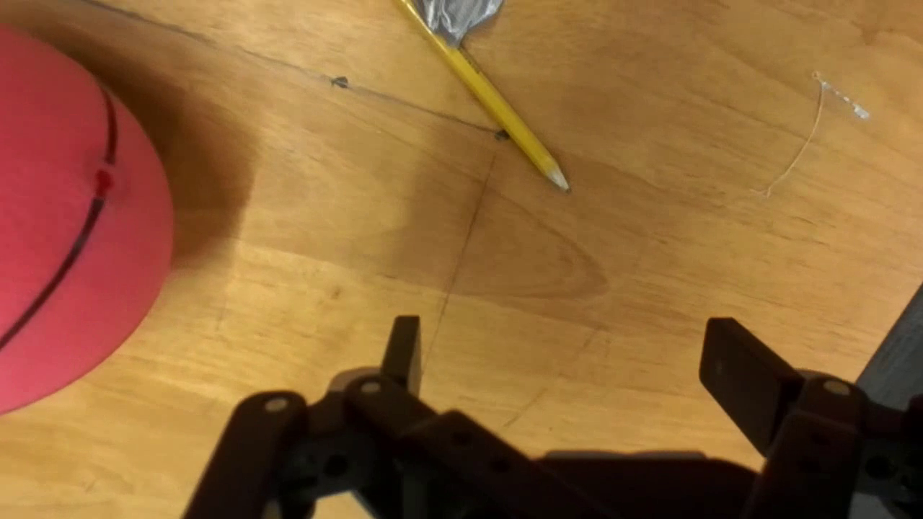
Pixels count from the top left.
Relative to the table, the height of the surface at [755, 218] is 0.000 m.
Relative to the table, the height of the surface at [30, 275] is 0.095 m.
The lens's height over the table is 0.220 m.
